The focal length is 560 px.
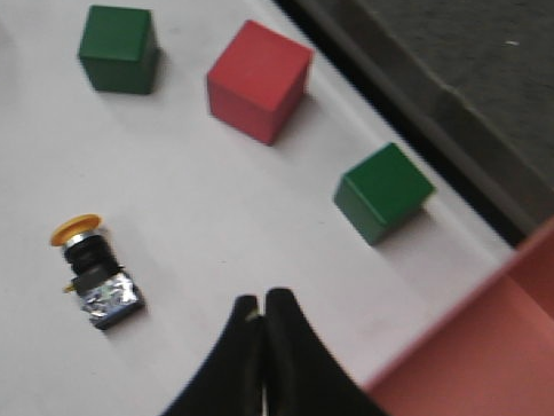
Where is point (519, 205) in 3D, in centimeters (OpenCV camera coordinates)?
(16.5, -0.2, 39.2)

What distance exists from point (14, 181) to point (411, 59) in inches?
12.24

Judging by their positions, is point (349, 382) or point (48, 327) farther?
point (48, 327)

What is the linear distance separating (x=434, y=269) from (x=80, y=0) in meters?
0.378

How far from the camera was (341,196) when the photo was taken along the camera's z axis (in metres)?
0.424

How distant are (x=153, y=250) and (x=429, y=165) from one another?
22.9 centimetres

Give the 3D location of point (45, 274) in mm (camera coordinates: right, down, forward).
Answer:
(-171, 49, 415)

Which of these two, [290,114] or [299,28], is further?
[299,28]

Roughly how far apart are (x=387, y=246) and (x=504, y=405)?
5.13 inches

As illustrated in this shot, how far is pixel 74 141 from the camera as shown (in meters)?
0.450

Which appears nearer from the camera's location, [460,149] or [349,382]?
[349,382]

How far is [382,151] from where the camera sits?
0.407 m

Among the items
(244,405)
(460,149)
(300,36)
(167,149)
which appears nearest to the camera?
(244,405)

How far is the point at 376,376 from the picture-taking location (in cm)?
30.8

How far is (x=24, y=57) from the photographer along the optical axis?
470mm

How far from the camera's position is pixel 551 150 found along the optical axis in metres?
0.364

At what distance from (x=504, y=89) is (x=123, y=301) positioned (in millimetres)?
292

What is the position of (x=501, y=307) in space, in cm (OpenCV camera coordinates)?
(16.1, 7.1, 41.7)

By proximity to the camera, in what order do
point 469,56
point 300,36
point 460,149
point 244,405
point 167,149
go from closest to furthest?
point 244,405 < point 469,56 < point 460,149 < point 167,149 < point 300,36

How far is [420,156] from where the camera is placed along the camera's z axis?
0.462 metres

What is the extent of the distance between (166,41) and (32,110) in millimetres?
126

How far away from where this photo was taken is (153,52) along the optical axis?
1.515 ft

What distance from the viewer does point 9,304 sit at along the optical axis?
406 millimetres
